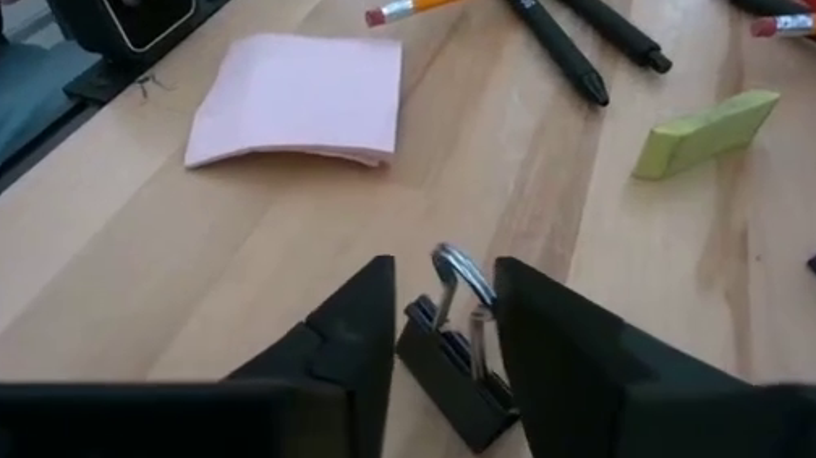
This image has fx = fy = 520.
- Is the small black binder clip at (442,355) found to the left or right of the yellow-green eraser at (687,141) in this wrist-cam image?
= left
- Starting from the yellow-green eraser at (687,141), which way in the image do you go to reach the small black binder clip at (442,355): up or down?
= down
